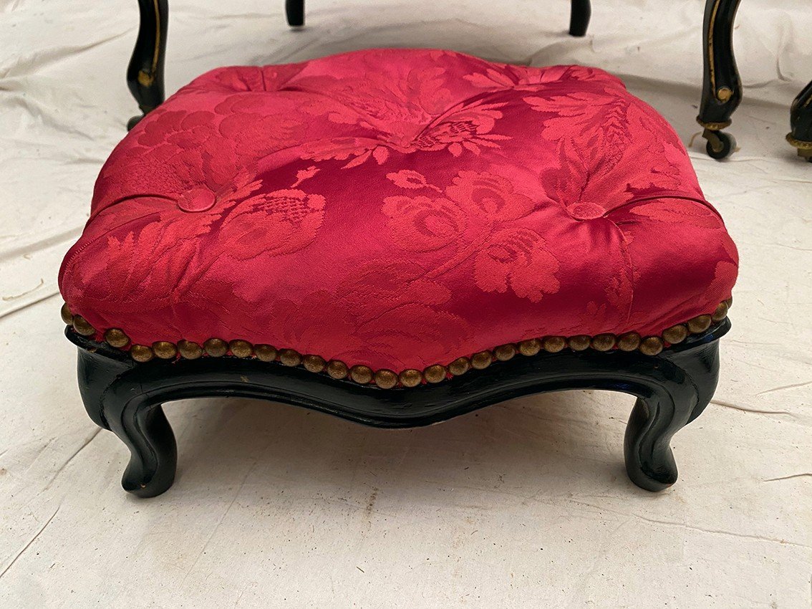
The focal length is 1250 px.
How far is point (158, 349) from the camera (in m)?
0.72
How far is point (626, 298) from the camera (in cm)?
69.5
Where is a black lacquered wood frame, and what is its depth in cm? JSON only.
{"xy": [412, 407], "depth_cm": 73.2}
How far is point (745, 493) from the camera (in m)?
0.80
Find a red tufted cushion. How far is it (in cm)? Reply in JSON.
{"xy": [396, 211], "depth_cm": 70.7}
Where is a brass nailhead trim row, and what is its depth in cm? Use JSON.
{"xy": [406, 376], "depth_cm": 71.4}
